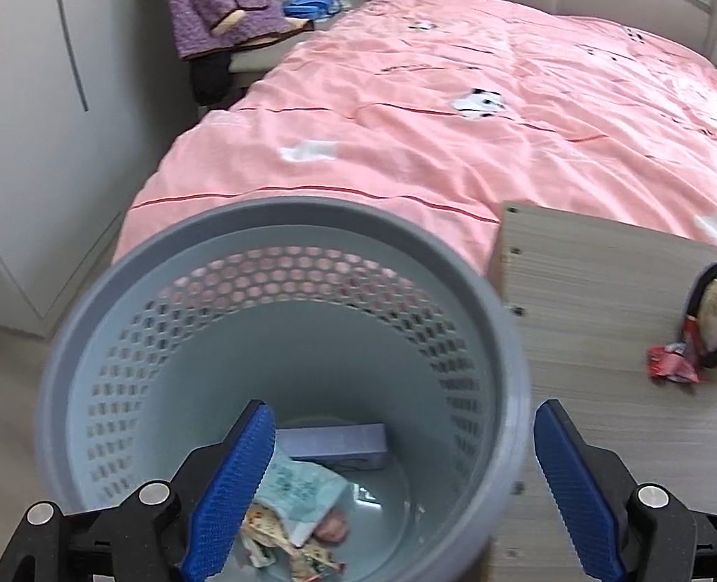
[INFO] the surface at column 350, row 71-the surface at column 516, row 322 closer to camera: The surface at column 516, row 322
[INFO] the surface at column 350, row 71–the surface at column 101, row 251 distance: 103.4 cm
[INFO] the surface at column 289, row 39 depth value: 131.4 cm
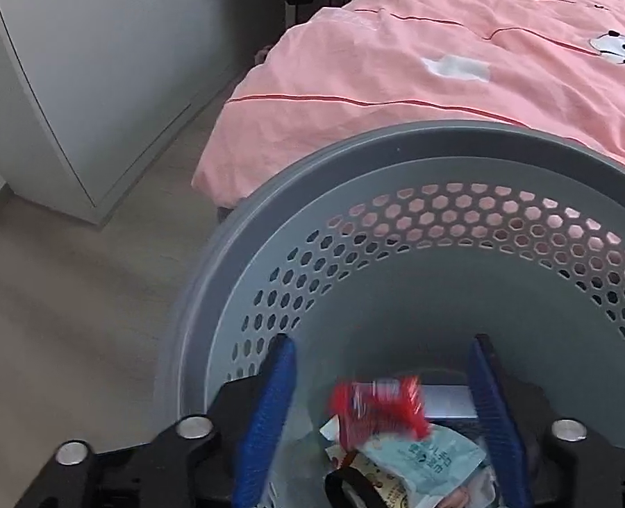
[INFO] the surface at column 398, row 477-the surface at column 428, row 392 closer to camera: The surface at column 398, row 477
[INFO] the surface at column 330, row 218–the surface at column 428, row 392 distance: 19.7 cm
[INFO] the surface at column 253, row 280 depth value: 19.2 cm
